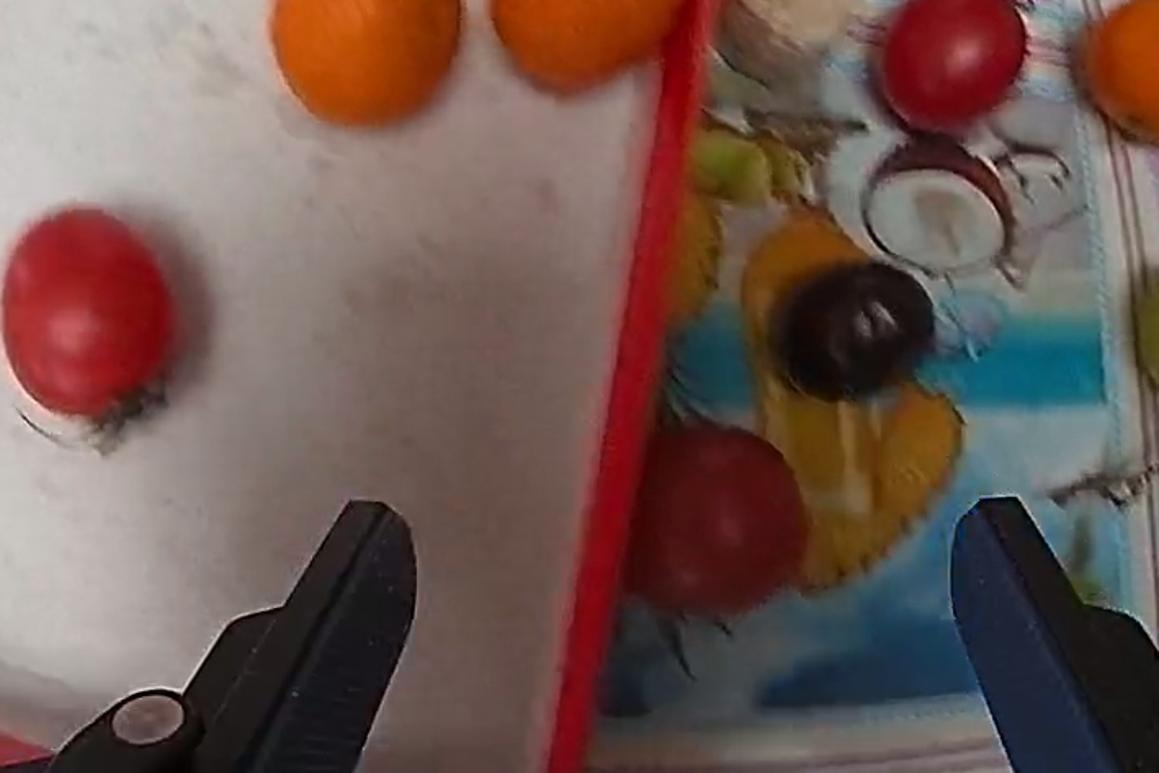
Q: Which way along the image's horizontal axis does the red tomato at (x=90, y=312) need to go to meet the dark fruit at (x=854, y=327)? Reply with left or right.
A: right
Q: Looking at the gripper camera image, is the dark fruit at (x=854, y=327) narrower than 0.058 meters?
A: yes
